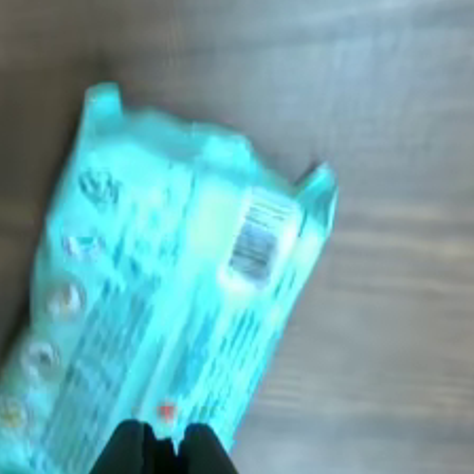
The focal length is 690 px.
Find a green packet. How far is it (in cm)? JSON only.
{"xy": [187, 235], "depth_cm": 18.7}
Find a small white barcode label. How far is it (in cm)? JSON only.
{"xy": [271, 212], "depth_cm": 18.7}
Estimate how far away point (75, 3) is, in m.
0.205
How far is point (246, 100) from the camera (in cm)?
21.0
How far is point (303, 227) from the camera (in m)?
0.191
